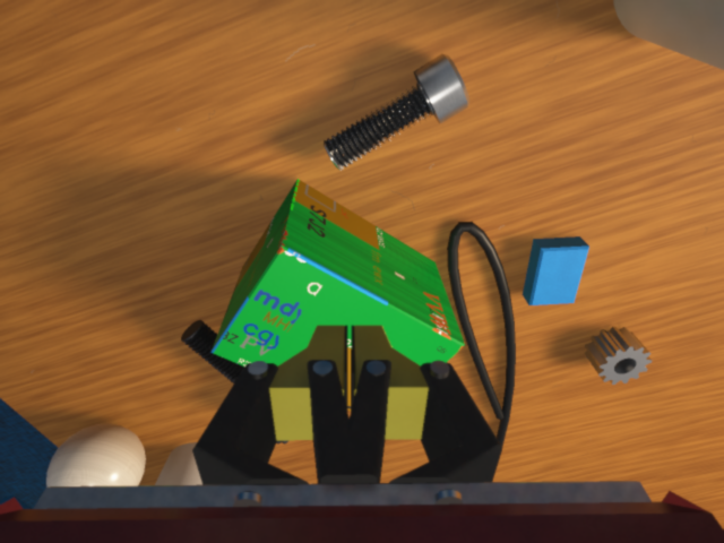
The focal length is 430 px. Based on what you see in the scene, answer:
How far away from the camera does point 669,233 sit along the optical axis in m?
0.24

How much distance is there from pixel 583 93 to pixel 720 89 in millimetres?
66

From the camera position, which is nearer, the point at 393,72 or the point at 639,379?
the point at 393,72

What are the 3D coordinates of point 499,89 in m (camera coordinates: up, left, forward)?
(0.084, -0.064, 0.200)

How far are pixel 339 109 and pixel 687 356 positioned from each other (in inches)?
11.34

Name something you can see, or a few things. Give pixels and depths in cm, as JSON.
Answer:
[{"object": "ball", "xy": [98, 458], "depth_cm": 27.1}, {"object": "bolt", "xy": [429, 96], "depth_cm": 17.7}, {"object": "box", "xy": [334, 287], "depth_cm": 16.8}, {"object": "gear", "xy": [614, 351], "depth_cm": 26.7}, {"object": "block", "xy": [554, 270], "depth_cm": 23.9}]

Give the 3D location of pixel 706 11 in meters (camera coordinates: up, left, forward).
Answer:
(0.077, -0.103, 0.128)

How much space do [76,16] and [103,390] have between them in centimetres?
22.6

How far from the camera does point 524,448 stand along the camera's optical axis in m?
0.35

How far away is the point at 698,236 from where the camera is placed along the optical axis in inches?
9.73

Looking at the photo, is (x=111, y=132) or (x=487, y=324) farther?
(x=487, y=324)

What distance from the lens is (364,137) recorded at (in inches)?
7.49

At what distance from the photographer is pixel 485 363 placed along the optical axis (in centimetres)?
29.4

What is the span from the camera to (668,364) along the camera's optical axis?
0.990ft

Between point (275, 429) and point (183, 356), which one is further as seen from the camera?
point (183, 356)

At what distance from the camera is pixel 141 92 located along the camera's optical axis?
194 mm

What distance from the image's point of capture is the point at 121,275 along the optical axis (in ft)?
0.80

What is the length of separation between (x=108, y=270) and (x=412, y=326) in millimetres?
177
